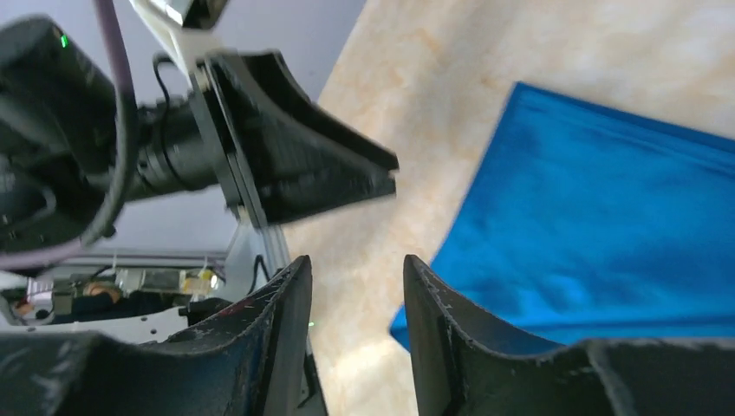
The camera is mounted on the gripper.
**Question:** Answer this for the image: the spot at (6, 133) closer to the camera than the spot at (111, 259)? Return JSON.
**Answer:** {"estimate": true}

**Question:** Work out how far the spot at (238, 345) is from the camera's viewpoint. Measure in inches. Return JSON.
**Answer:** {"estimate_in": 2.5}

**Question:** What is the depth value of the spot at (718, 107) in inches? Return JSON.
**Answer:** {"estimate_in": 7.3}

